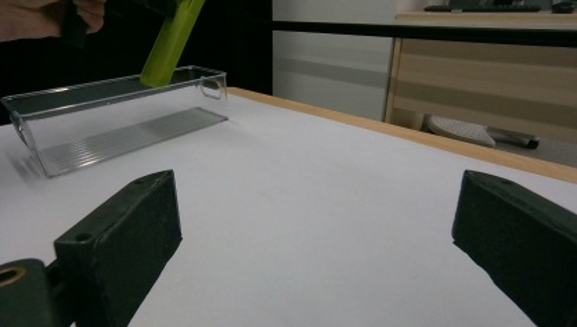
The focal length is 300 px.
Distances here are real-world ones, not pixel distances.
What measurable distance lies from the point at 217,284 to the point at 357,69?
146.5 centimetres

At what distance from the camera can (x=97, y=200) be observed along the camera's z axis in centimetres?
28.7

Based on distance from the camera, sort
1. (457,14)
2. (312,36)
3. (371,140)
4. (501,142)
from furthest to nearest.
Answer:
(501,142) → (312,36) → (457,14) → (371,140)

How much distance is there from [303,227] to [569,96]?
1.29 meters

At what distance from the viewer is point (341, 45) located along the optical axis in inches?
59.37

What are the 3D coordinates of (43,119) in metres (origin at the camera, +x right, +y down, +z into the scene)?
(-0.245, -0.044, 0.299)

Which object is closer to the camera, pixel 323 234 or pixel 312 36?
pixel 323 234

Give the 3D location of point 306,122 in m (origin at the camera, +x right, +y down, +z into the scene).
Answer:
(0.028, -0.063, 0.469)

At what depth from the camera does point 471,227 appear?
87 mm

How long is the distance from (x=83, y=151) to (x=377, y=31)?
1033mm

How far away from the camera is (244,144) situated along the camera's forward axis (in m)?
0.40

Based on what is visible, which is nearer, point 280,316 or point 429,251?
point 280,316

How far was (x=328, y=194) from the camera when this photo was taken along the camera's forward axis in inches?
11.49

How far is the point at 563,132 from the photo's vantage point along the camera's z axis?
109.6cm

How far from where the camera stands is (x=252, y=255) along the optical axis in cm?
22.3

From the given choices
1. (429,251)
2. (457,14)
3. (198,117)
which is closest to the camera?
(429,251)

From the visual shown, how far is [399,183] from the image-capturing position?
0.31m

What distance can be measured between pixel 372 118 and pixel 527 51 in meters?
0.66

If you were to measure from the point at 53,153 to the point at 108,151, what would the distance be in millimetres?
54

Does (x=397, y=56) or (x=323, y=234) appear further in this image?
(x=397, y=56)

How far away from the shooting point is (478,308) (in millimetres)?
182

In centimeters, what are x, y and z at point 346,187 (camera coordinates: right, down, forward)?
(5.8, 2.4, 30.3)

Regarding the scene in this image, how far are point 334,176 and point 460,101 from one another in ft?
3.98
